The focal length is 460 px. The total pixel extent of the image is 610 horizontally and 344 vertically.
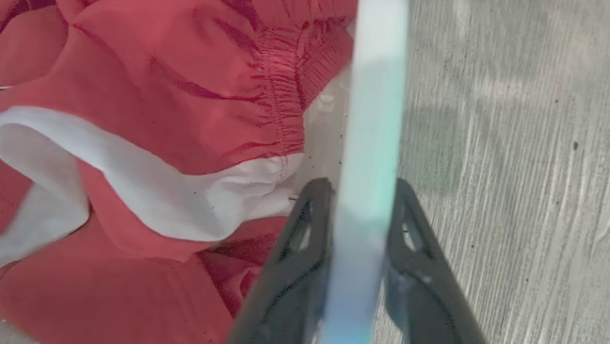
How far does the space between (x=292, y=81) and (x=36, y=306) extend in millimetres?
162

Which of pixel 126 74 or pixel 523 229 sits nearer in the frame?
pixel 126 74

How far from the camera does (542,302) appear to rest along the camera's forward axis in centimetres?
24.1

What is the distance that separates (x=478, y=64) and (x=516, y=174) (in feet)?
0.198

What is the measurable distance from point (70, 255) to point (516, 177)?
0.223 metres

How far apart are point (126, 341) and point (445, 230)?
165mm

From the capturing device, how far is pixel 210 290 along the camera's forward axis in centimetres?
22.7

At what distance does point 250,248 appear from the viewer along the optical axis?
223 millimetres

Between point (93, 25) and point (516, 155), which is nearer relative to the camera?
point (93, 25)

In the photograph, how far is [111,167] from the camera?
7.30 inches

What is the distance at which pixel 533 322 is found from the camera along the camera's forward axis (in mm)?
245

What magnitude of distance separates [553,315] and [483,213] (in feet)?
0.211

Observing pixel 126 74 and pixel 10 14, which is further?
pixel 10 14

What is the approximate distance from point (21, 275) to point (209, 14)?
15.4 centimetres

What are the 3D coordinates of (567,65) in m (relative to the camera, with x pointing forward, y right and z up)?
(0.215, 0.130, 0.052)

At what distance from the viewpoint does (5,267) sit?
0.788ft

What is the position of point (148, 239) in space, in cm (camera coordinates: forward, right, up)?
(20.1, -6.3, -2.7)

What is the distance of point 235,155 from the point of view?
0.660 ft

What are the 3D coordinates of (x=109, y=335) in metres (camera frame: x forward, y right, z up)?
(0.234, -0.090, -0.075)

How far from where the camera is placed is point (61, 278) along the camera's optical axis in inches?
9.33

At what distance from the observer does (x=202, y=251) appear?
230mm
